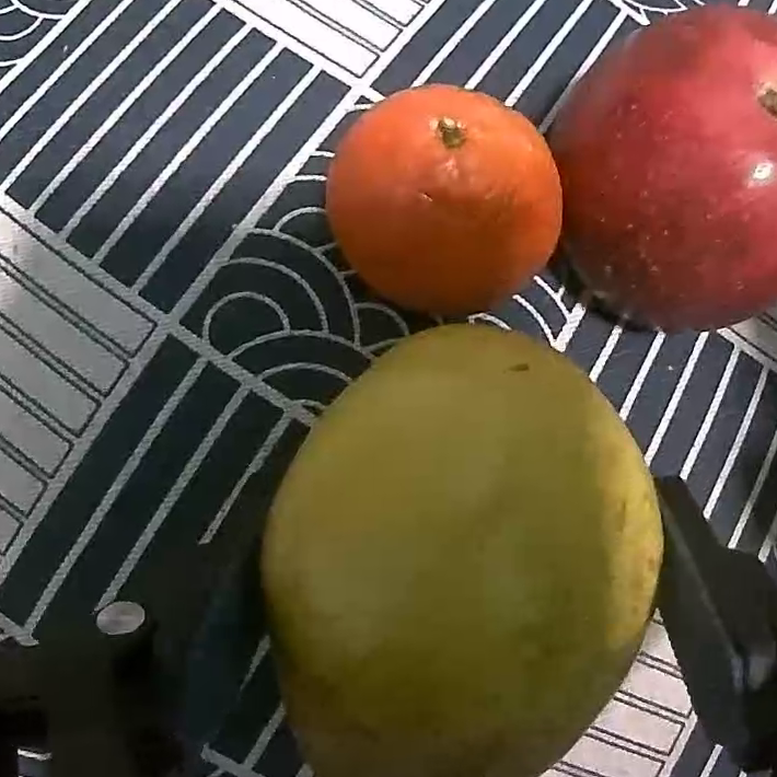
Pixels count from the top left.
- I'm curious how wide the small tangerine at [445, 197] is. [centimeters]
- 4.3 centimeters.
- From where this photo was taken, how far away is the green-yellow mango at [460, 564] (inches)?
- 3.0 inches.
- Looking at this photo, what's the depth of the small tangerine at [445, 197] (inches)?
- 4.4 inches.
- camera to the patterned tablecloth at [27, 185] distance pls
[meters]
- 0.125 meters.
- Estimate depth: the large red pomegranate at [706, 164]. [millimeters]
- 116 millimeters.
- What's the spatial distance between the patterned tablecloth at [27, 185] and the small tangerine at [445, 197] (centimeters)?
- 9.5 centimeters.
